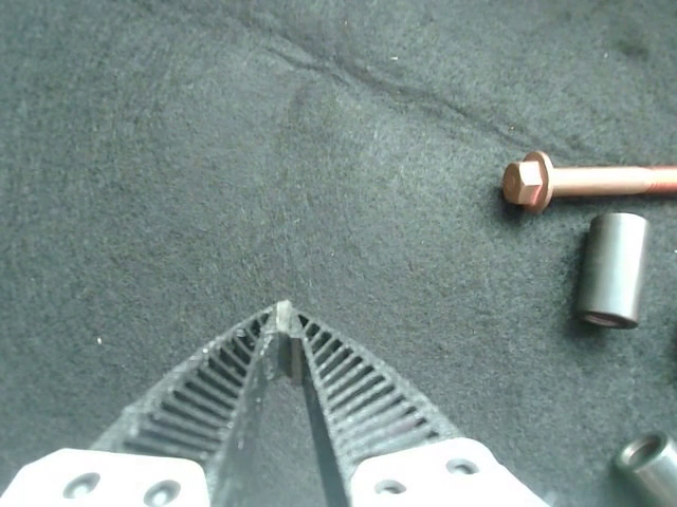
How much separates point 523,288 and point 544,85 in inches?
2.98

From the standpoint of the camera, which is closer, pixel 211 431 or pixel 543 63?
pixel 211 431

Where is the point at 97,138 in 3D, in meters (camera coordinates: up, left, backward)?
(0.037, 0.079, -0.165)

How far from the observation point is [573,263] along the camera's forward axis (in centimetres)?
15.7

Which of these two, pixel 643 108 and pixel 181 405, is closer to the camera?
pixel 181 405

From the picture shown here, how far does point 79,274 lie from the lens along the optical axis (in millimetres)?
152

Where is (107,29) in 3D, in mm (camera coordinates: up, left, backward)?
(79, 81, -176)

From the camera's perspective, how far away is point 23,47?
0.570ft

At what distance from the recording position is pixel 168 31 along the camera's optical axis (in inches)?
6.96

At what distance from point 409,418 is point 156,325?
8.9 centimetres

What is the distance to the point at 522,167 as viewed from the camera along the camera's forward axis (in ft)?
0.493

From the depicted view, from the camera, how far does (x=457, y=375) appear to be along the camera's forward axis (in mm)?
147

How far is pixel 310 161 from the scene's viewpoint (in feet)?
0.540

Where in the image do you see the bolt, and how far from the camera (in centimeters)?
(592, 183), 15.4 centimeters

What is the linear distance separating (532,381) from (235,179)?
0.114 metres

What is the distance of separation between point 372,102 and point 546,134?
2.43 inches

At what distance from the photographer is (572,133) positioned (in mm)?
169

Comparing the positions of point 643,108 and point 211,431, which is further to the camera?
point 643,108
